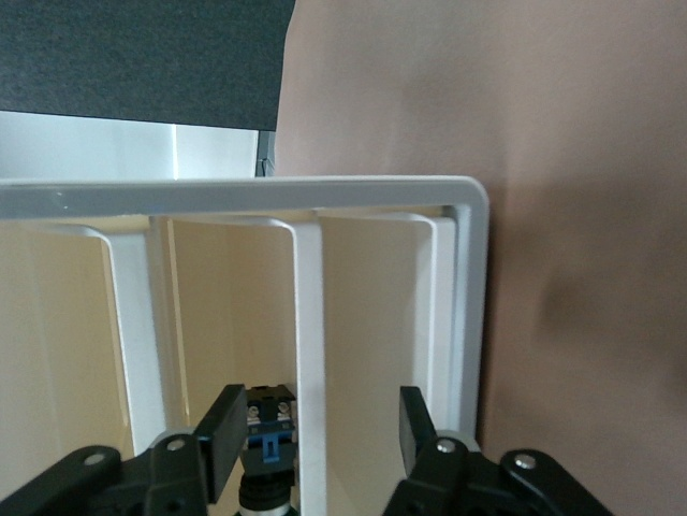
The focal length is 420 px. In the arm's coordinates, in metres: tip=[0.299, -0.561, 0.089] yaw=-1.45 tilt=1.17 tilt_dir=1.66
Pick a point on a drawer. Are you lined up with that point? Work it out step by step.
Drawer: pixel (309, 323)
Where the gripper would land if it went straight down: (506, 383)
Gap right in the image ≈ -0.016 m
Gap up in the image ≈ 0.036 m
Image right, in the arm's axes = (cos(yaw), sin(yaw)) = (cos(-1.45), sin(-1.45)) = (0.121, -0.993)
Image up, in the arm's axes = (-sin(yaw), cos(yaw)) = (0.993, 0.121)
Move = gap right × image right + gap up × image up = -0.016 × (0.121, -0.993) + 0.036 × (0.993, 0.121) = (0.034, 0.020) m
Target = tip + move = (0.299, -0.561) + (0.034, 0.020) = (0.333, -0.541) m
Distance to move = √(0.034² + 0.020²) = 0.039 m
Lined up (within 0.02 m)? 0.039 ≥ 0.02, so no
